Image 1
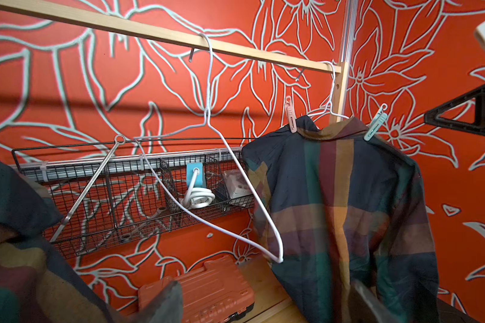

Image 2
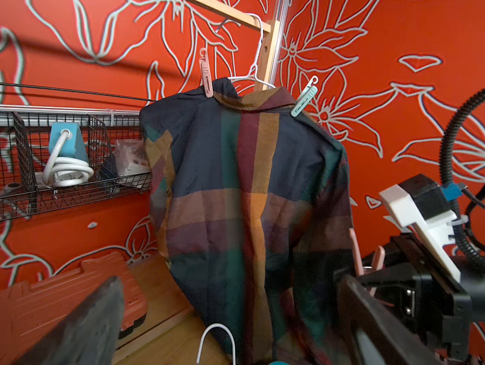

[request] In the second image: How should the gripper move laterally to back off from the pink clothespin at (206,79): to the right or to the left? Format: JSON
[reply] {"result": "right"}
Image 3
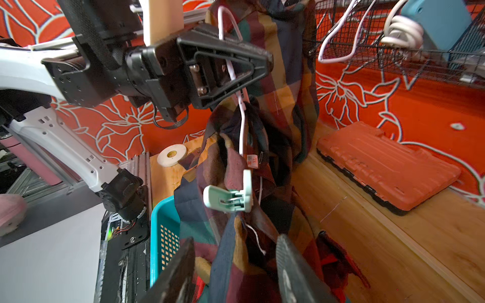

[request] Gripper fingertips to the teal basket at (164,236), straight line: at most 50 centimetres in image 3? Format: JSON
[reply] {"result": true}
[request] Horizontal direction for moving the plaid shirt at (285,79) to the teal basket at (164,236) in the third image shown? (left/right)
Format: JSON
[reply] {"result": "left"}
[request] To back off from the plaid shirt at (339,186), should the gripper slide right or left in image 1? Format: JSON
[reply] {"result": "left"}
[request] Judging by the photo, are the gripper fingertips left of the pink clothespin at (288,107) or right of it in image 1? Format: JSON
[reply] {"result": "left"}
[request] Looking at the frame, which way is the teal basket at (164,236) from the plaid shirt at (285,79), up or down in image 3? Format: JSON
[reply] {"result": "down"}
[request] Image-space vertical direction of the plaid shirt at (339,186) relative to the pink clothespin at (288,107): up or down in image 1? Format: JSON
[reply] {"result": "down"}
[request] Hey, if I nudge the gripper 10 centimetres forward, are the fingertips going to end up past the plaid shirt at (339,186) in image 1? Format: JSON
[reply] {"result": false}
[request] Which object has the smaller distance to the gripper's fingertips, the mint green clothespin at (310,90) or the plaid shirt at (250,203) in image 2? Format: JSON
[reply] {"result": "plaid shirt"}
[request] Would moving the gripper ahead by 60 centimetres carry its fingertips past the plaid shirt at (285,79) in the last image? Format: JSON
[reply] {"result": true}
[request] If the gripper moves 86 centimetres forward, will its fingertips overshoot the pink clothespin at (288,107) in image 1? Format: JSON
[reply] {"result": true}
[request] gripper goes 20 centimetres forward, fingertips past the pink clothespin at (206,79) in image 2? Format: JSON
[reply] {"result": false}
